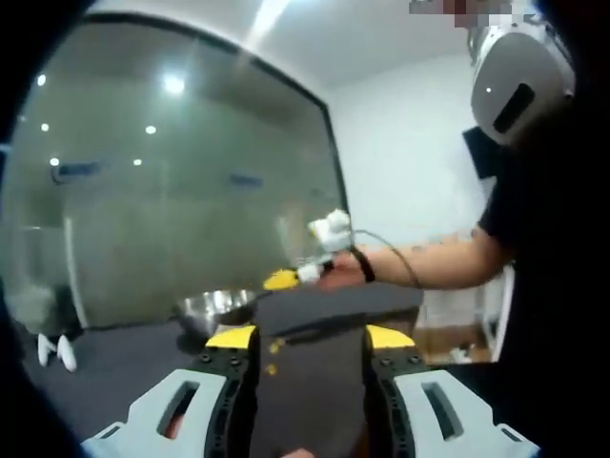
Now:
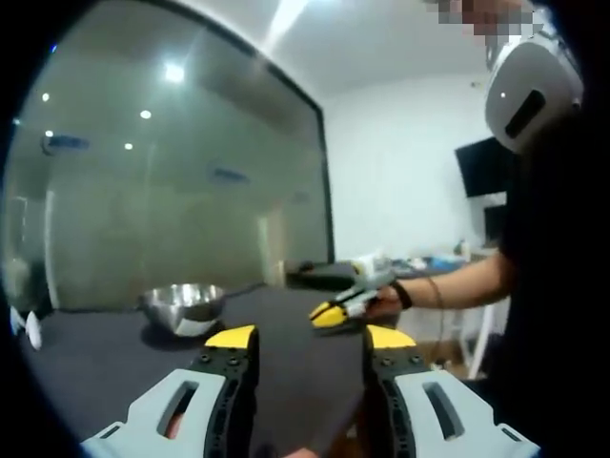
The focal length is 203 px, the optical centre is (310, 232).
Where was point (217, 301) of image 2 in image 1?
[249, 304]
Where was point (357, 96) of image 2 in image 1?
[359, 88]
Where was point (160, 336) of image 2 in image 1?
[197, 344]
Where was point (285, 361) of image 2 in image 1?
[318, 354]
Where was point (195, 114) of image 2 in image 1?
[202, 124]
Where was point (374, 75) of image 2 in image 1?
[373, 65]
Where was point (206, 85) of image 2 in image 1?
[207, 95]
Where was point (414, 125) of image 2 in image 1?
[419, 111]
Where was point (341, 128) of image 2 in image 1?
[348, 121]
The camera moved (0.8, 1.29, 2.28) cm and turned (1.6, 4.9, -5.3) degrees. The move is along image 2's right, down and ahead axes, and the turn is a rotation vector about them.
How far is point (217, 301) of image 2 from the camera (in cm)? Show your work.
Same point in image 1: (249, 304)
Lens distortion: too large to triangulate
Estimated depth ≈ 34.8 cm
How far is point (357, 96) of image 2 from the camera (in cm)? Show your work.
Same point in image 1: (359, 88)
Lens distortion: too large to triangulate
Estimated depth ≈ 161.6 cm
